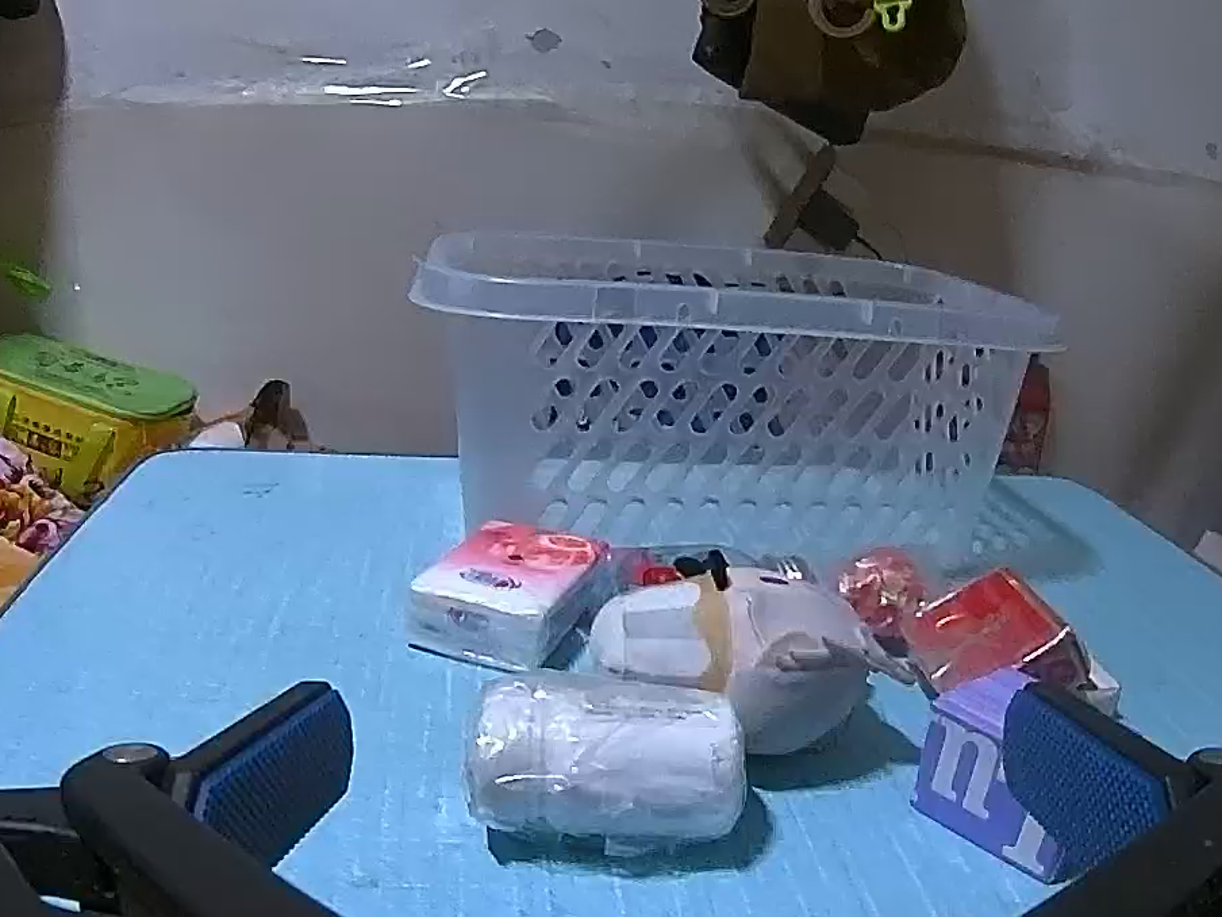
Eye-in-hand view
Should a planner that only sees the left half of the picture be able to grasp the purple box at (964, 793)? no
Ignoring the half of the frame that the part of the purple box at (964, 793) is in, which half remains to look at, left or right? left
